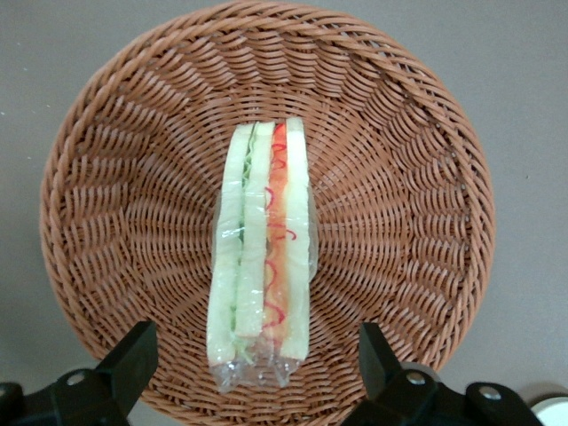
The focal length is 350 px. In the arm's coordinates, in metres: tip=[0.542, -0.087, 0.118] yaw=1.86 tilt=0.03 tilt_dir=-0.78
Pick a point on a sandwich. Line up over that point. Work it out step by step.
Sandwich: pixel (262, 257)
Spot straight below the gripper: (260, 327)
Error right in the picture ≈ 0.000 m
Error up in the picture ≈ 0.030 m
Picture right, in the arm's axes = (cos(yaw), sin(yaw)) = (cos(1.86), sin(1.86)) = (-0.285, 0.958)
Picture up, in the arm's axes = (-sin(yaw), cos(yaw)) = (-0.958, -0.285)
Move = error right * picture right + error up * picture up = 0.000 * (-0.285, 0.958) + 0.030 * (-0.958, -0.285) = (-0.029, -0.009) m
Target = tip + move = (0.542, -0.087) + (-0.029, -0.009) = (0.513, -0.096) m
Length of the move = sqrt((-0.029)^2 + (-0.009)^2) = 0.030 m
Lined up to begin with (within 0.02 m)? 0.030 >= 0.02, so no
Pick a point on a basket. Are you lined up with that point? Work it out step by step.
Basket: pixel (106, 177)
Spot straight below the gripper: (260, 327)
Error right in the picture ≈ -0.115 m
Error up in the picture ≈ 0.067 m
Picture right, in the arm's axes = (cos(yaw), sin(yaw)) = (cos(1.86), sin(1.86)) = (-0.285, 0.958)
Picture up, in the arm's axes = (-sin(yaw), cos(yaw)) = (-0.958, -0.285)
Move = error right * picture right + error up * picture up = -0.115 * (-0.285, 0.958) + 0.067 * (-0.958, -0.285) = (-0.031, -0.129) m
Target = tip + move = (0.542, -0.087) + (-0.031, -0.129) = (0.511, -0.216) m
Length of the move = sqrt((-0.031)^2 + (-0.129)^2) = 0.133 m
Lined up (within 0.02 m)? 0.133 >= 0.02, so no
